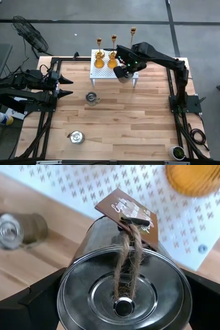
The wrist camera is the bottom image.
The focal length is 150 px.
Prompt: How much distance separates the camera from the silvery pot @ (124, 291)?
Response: 82 millimeters.

